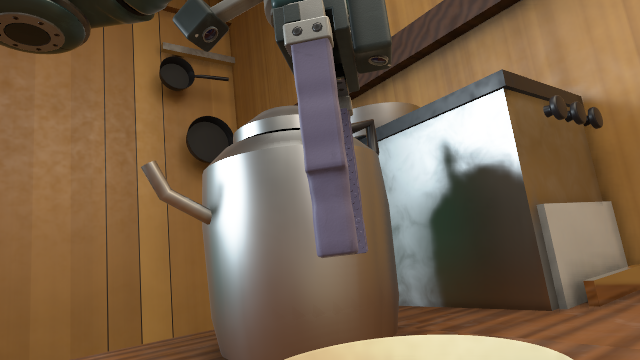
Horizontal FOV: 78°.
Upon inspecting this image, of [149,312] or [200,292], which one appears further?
[200,292]

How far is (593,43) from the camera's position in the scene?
873 mm

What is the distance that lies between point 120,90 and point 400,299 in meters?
1.804

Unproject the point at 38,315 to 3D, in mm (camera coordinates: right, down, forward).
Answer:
(-1158, 558, 1636)

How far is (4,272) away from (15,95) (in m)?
0.767

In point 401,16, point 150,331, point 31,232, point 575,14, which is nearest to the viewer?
point 575,14

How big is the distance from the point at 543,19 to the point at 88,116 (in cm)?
191.0

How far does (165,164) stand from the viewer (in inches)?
81.75

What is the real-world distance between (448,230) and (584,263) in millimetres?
234

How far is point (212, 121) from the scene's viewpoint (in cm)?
216.6

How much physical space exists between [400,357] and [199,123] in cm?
202.3

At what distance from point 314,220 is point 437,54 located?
116.6 centimetres

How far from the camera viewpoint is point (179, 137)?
2153mm

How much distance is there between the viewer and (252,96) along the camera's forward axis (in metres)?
2.211

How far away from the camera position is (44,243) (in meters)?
1.702

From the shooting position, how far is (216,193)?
53.4 cm

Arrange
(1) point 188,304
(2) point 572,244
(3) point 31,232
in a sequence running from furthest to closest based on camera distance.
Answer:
(1) point 188,304
(3) point 31,232
(2) point 572,244

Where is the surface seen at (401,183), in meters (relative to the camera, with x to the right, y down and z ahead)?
(0.183, 0.008, 0.892)

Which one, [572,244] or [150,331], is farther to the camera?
[150,331]

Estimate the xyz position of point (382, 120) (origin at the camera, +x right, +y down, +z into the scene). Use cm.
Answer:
(15.0, -14.3, 95.3)

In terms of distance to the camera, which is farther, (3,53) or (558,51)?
(3,53)

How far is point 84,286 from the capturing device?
5.745 feet

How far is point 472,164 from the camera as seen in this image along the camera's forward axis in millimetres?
750
